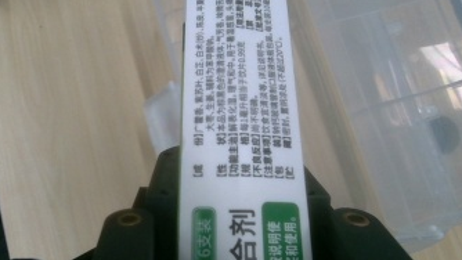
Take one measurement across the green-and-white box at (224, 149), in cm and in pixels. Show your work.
True size ≈ 3.1 cm
Opposite edges: (181, 149), (300, 149)
Apparent size = 300 - 181 = 119 px
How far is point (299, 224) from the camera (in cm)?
7.2
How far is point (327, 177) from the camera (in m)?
0.350
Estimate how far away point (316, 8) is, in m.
0.377
